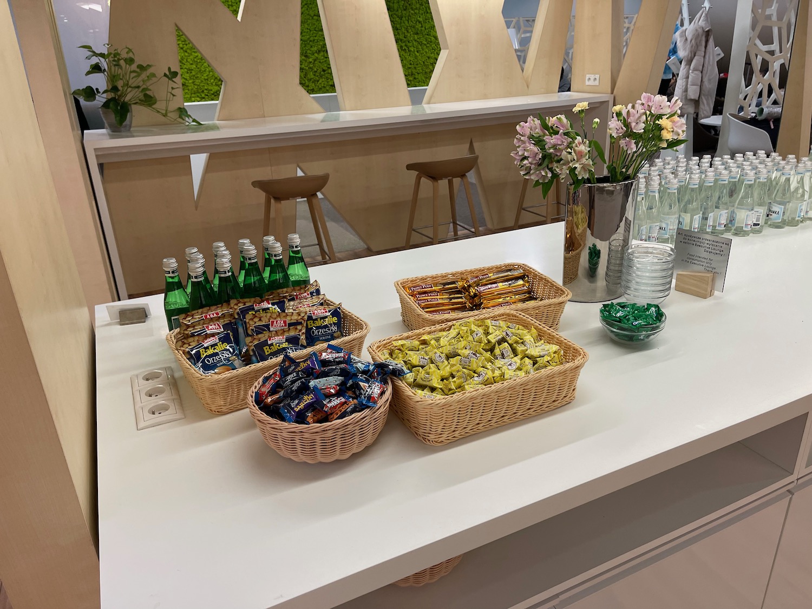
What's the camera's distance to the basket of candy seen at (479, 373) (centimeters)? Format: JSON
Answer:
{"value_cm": 155.3}
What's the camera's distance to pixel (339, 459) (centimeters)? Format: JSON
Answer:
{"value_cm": 148.4}
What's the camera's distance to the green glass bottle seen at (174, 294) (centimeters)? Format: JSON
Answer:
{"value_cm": 188.0}
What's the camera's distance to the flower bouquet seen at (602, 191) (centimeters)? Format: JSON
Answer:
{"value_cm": 198.5}
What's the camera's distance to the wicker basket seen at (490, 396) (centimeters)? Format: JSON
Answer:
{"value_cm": 149.6}
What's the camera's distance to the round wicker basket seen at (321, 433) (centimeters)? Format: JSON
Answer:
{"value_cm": 141.0}
